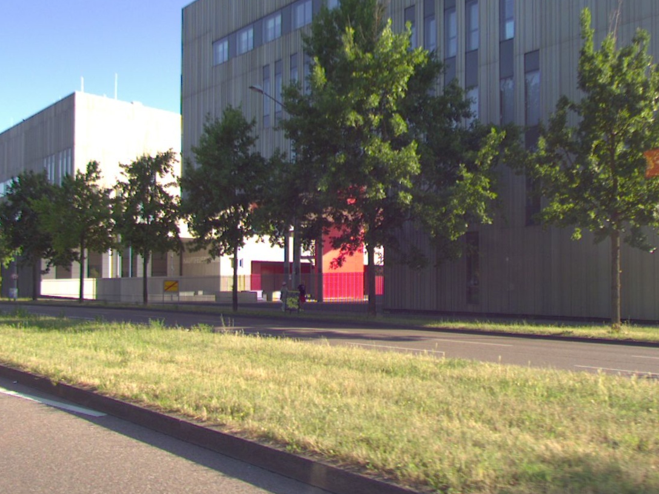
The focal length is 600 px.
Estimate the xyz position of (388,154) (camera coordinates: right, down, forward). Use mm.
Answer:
(2080, -3110, 20992)

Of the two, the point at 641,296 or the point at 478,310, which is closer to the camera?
the point at 641,296

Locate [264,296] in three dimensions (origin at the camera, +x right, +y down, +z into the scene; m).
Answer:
(-4.40, 3.29, 41.12)

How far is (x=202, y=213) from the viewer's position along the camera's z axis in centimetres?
3292

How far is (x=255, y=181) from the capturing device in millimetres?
33938

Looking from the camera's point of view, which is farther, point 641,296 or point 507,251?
point 507,251

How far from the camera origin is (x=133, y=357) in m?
10.2

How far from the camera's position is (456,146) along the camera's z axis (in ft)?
75.3

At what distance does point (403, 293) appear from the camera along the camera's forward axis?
32256mm

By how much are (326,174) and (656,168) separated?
1327 cm

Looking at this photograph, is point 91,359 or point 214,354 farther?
point 214,354

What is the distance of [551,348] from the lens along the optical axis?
49.1 ft

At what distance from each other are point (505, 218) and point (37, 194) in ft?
138

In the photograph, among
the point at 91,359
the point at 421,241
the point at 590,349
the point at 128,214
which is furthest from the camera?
the point at 128,214

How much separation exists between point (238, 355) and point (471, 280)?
21170 millimetres

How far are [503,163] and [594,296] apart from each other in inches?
273

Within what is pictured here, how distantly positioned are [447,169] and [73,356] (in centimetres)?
1947

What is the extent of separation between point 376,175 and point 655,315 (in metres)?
12.3

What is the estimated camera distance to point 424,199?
72.4 ft

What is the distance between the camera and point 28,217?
2033 inches

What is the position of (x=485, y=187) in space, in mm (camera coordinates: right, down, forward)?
(5410, -1984, 20720)

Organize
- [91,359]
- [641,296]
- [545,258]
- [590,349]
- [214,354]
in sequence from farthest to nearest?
[545,258] → [641,296] → [590,349] → [214,354] → [91,359]

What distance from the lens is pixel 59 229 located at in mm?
45627
